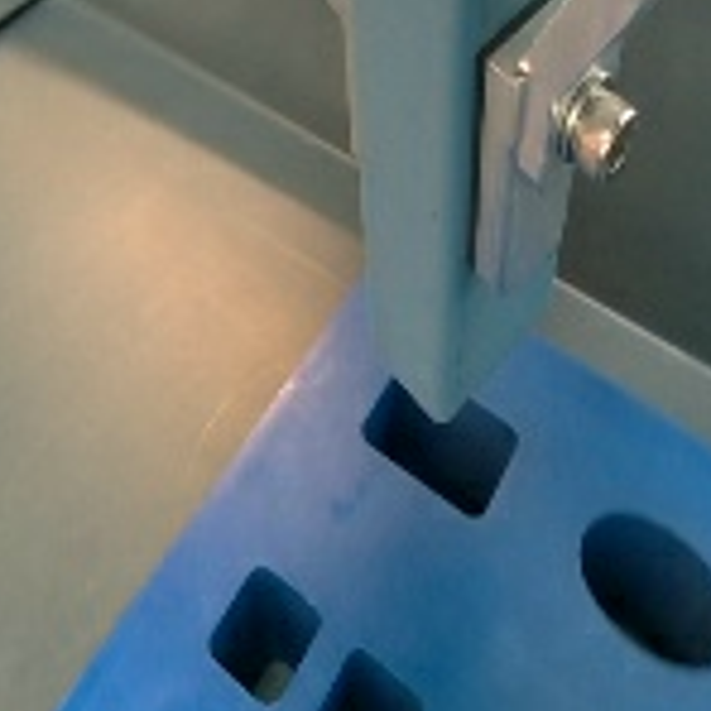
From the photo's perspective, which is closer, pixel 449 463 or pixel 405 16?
pixel 405 16

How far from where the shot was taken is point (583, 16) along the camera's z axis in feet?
0.351

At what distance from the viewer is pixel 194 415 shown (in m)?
0.298

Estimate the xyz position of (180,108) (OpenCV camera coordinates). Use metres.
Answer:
(-0.088, -0.095, 0.386)

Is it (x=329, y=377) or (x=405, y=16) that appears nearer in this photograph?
(x=405, y=16)

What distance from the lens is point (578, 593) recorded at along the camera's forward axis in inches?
8.14

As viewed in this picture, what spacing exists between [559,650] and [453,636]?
2.9cm

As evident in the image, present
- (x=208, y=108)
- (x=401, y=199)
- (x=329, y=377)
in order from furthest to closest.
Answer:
1. (x=208, y=108)
2. (x=329, y=377)
3. (x=401, y=199)

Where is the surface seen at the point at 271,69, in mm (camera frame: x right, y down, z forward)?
(-41, -107, 375)

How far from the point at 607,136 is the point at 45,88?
13.87 inches

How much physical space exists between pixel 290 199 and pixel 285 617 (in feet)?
0.572

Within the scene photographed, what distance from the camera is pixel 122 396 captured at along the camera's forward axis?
302mm

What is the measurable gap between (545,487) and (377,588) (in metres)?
0.056

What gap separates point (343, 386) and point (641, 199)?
0.473ft

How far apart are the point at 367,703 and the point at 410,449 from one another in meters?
0.073

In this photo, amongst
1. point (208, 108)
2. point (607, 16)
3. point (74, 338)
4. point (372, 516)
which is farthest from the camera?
point (208, 108)

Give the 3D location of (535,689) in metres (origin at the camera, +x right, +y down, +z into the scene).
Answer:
(0.047, 0.066, 0.195)

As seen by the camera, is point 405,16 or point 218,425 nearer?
point 405,16

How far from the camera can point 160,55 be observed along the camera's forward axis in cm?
40.8

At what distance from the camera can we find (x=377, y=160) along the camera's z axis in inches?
5.70

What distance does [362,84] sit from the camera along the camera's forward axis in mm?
135

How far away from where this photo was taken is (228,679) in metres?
0.198

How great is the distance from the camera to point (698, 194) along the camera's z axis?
28.5cm
